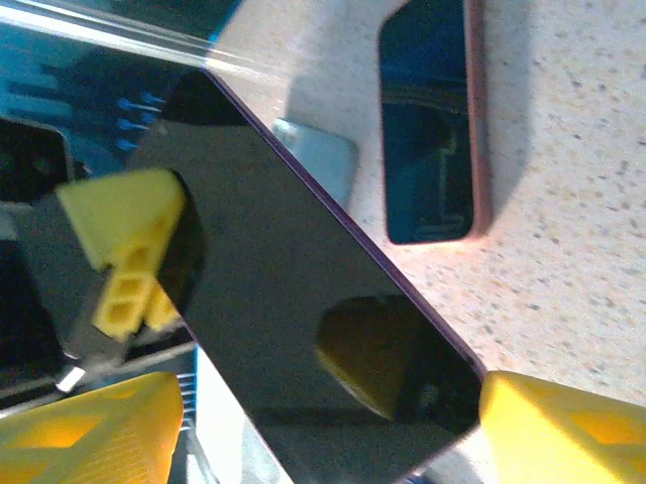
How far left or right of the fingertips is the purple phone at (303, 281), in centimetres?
left: 0.8 cm
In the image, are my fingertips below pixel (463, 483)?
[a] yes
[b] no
b
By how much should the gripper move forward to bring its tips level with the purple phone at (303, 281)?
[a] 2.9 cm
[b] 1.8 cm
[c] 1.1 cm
a
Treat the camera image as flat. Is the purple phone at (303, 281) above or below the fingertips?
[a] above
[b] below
a
